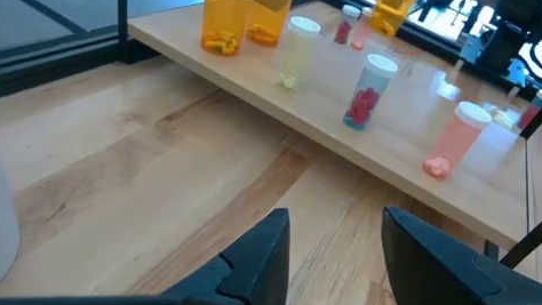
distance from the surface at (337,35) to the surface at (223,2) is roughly 307 millimeters
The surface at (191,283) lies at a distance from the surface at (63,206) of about 217 millimeters.
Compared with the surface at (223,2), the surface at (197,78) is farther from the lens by 76 millimeters.
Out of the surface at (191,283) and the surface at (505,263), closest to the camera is the surface at (191,283).
